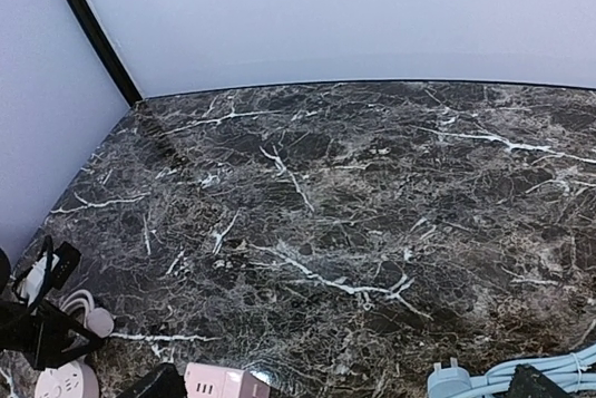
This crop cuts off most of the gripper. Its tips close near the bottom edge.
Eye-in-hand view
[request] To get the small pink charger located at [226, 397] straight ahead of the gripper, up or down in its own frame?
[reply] Down
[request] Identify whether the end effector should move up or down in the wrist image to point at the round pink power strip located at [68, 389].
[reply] Down
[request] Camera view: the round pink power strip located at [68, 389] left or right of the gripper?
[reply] Left
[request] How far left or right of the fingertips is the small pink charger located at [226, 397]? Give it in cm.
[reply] 9.8cm left
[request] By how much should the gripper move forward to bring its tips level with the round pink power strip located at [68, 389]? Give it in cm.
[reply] Around 13.7cm
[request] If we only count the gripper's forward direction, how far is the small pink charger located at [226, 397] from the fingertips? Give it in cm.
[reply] Around 11.4cm
